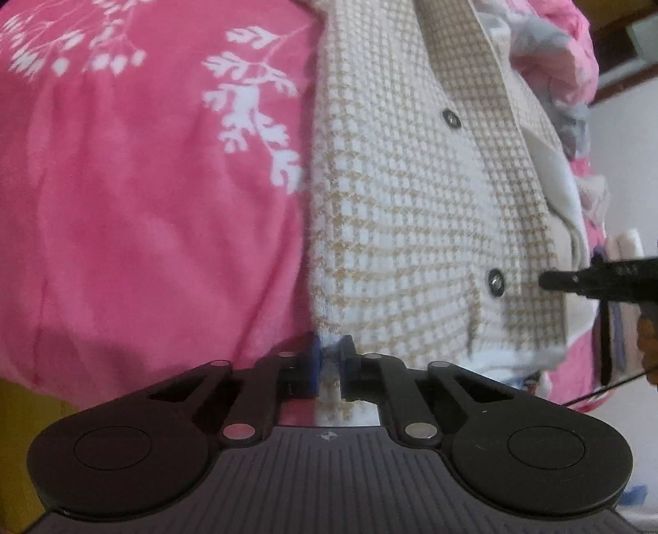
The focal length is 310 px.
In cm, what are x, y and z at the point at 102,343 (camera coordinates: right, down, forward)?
(-11.3, 3.4, 11.7)

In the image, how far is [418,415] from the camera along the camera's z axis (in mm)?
66

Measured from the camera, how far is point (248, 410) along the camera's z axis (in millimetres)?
67

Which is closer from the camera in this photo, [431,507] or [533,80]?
[431,507]

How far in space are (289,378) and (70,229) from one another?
0.138 metres

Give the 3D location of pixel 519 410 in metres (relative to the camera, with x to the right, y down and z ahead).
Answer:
(0.044, 0.033, 0.059)

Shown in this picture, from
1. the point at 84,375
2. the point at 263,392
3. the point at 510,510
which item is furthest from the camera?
the point at 84,375

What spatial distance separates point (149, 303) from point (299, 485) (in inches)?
4.91

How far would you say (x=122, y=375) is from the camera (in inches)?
4.71

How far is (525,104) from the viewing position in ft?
1.252

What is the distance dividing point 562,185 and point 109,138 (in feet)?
1.710

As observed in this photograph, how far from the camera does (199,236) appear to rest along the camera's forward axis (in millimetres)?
151

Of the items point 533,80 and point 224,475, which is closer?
point 224,475

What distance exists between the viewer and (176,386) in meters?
0.076

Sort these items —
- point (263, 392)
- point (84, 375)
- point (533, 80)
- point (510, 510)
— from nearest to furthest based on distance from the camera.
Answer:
point (510, 510), point (263, 392), point (84, 375), point (533, 80)

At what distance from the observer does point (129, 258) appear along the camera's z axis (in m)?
0.131

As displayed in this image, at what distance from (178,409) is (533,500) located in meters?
0.078

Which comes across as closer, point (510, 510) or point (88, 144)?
point (510, 510)

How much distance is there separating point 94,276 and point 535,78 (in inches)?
30.27

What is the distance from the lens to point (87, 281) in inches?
4.66

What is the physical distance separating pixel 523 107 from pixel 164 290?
0.540 metres

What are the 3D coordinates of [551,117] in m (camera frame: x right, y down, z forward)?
(0.475, -0.344, 0.482)

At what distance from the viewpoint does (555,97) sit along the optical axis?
1.449 feet
